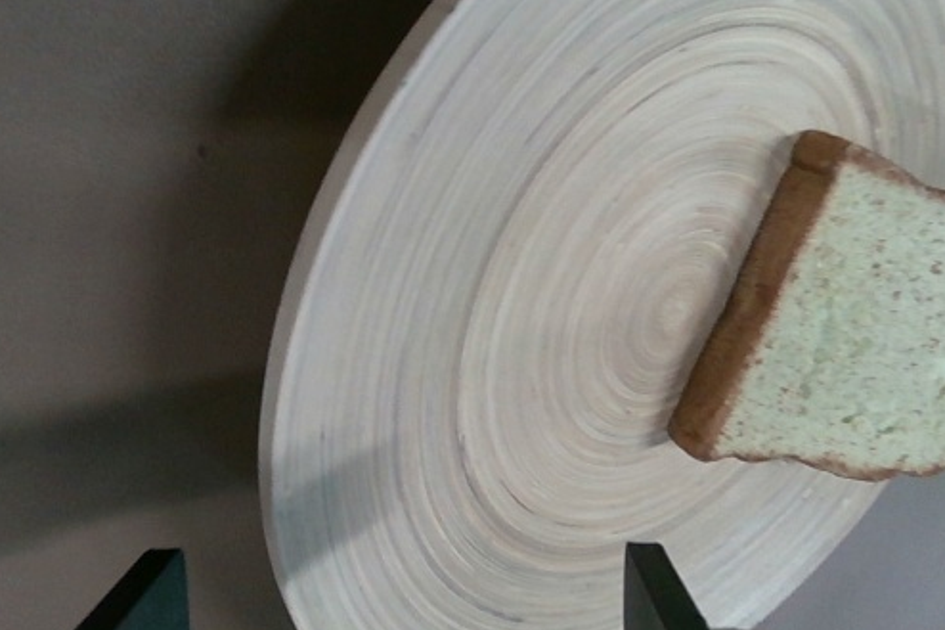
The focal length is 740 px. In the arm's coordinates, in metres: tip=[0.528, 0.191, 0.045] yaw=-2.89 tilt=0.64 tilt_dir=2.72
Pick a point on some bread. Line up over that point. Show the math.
Bread: at (879, 330)
Where the gripper would land: (371, 505)
Gap right in the picture ≈ 0.193 m
Gap up in the picture ≈ -0.006 m, after correcting for the viewing angle (in raw pixels, the point is above the landing spot)
Picture right, in the arm's axes = (cos(yaw), sin(yaw)) = (cos(-2.89), sin(-2.89)) = (-0.969, -0.249)
Picture up, in the arm's axes = (-sin(yaw), cos(yaw)) = (0.249, -0.969)
Move = gap right · picture right + gap up · picture up = 0.193 · (-0.969, -0.249) + (-0.006) · (0.249, -0.969) = (-0.189, -0.042) m
Target = tip + move = (0.528, 0.191) + (-0.189, -0.042) = (0.339, 0.149) m
Length of the move = √((-0.189)² + (-0.042)²) = 0.194 m
Lined up already (within 0.02 m)? 0.194 ≥ 0.02, so no
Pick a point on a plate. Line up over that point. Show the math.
Plate: at (567, 368)
Where the gripper would land: (371, 505)
Gap right in the picture ≈ 0.076 m
Gap up in the picture ≈ 0.002 m
Picture right, in the arm's axes = (cos(yaw), sin(yaw)) = (cos(-2.89), sin(-2.89)) = (-0.969, -0.249)
Picture up, in the arm's axes = (-sin(yaw), cos(yaw)) = (0.249, -0.969)
Move = gap right · picture right + gap up · picture up = 0.076 · (-0.969, -0.249) + 0.002 · (0.249, -0.969) = (-0.073, -0.021) m
Target = tip + move = (0.528, 0.191) + (-0.073, -0.021) = (0.455, 0.170) m
Length of the move = √((-0.073)² + (-0.021)²) = 0.076 m
Lined up already (within 0.02 m)? 0.076 ≥ 0.02, so no
